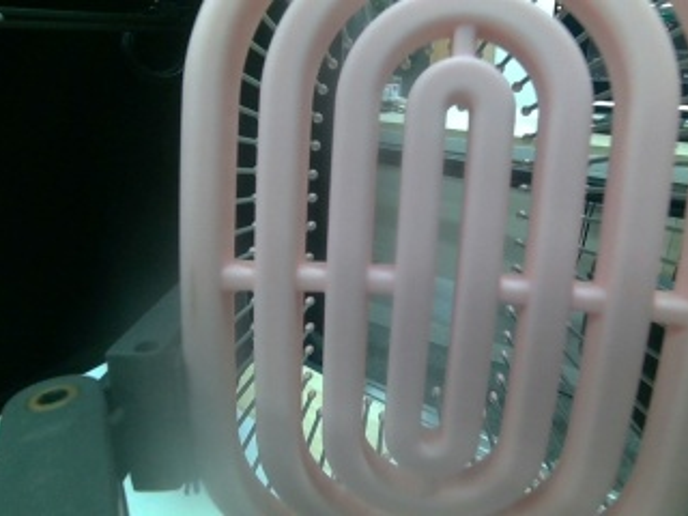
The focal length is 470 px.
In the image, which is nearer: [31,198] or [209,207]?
[209,207]

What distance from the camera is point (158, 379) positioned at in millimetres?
70

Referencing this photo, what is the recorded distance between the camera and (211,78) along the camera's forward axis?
2.62 inches

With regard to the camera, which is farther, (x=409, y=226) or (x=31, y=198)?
(x=31, y=198)

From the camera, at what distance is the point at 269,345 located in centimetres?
6.9

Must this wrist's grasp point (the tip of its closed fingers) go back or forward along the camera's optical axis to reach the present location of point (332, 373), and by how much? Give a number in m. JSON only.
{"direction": "back", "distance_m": 0.044}

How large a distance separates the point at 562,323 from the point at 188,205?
0.055 meters

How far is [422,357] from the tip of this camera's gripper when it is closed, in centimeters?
4.8

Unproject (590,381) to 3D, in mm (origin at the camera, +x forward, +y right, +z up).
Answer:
(63, 34, -17)

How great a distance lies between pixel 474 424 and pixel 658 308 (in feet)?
0.098

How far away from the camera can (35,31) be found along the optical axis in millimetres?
804

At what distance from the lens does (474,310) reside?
62 mm

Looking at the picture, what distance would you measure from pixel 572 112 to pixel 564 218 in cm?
1.4

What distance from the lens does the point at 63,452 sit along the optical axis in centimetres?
5.6

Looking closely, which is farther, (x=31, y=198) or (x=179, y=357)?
(x=31, y=198)

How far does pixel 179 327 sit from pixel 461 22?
61mm

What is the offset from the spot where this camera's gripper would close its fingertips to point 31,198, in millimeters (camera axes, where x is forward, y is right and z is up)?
(736, -561, 110)

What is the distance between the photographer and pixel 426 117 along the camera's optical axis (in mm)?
61

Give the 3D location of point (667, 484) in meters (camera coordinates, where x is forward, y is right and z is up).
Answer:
(0.064, 0.047, -0.033)

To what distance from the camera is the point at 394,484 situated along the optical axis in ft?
0.227

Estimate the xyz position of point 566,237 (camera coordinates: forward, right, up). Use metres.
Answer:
(0.060, 0.030, 0.003)

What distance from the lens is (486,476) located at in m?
0.068

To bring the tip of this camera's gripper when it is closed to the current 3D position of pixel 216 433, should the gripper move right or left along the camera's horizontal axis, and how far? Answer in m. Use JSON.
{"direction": "left", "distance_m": 0.036}

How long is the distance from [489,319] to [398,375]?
15mm

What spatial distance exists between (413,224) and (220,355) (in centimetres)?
3.5
